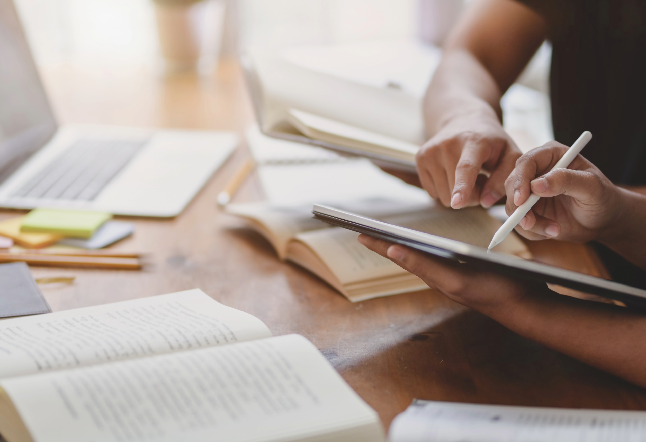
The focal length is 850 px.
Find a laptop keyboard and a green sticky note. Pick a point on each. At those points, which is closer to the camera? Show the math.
Laptop keyboard: at (81, 169), depth ≈ 98.5 cm
Green sticky note: at (64, 222), depth ≈ 82.8 cm
Depths: 82.8 < 98.5
Closer: green sticky note
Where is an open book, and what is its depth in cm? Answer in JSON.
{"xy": [358, 258], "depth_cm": 76.4}
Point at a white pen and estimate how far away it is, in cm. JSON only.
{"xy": [533, 196], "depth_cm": 66.7}
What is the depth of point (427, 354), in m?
0.668
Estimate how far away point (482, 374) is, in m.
0.646
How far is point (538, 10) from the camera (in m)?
1.008
